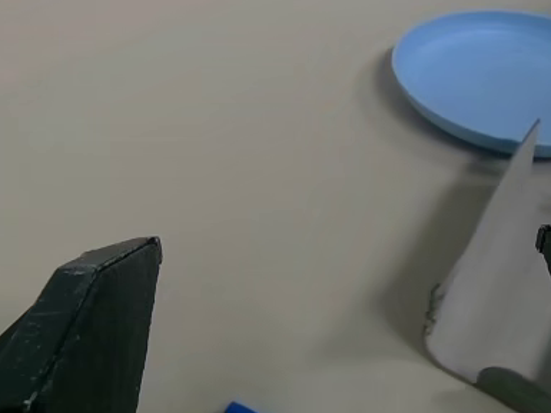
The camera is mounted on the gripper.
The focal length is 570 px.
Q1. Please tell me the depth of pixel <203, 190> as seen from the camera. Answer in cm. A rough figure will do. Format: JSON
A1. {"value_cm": 35}

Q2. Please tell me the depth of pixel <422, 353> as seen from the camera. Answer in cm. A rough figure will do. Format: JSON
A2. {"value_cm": 28}

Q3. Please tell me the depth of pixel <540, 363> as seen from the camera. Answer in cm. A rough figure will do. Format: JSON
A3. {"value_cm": 26}

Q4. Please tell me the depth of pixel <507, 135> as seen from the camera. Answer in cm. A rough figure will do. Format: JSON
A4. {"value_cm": 37}

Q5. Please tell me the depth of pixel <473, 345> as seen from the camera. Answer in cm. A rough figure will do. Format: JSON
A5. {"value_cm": 27}

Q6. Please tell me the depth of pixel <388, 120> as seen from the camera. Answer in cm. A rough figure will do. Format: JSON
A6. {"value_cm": 40}

